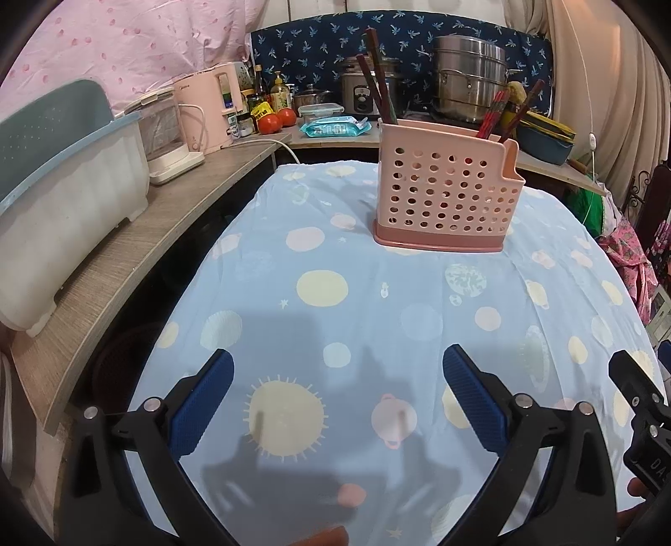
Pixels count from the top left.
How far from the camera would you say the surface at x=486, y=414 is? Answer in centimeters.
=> 6.4 centimeters
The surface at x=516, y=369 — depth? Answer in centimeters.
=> 18.3 centimeters
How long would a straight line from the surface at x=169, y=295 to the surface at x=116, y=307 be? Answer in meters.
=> 0.404 meters
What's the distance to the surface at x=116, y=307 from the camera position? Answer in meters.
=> 0.213 meters
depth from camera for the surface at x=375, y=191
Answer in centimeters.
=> 42.4 centimeters
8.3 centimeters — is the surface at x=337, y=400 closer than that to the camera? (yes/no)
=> no
